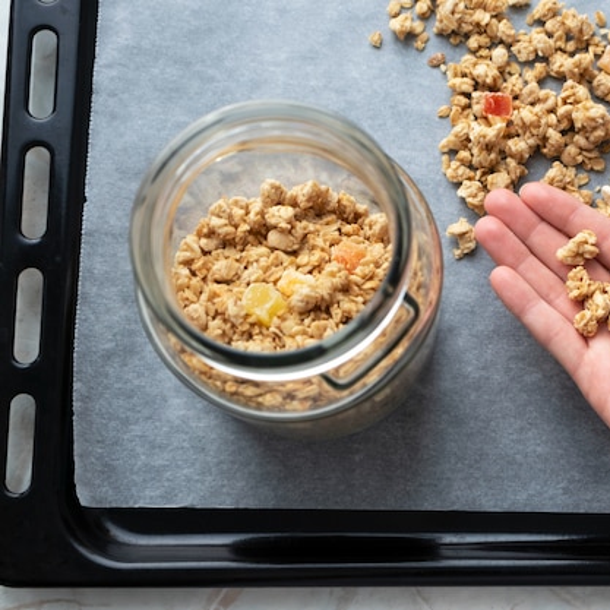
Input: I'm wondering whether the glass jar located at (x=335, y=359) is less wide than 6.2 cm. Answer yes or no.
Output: no
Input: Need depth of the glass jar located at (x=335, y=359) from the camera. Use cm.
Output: 57.4 cm or so.
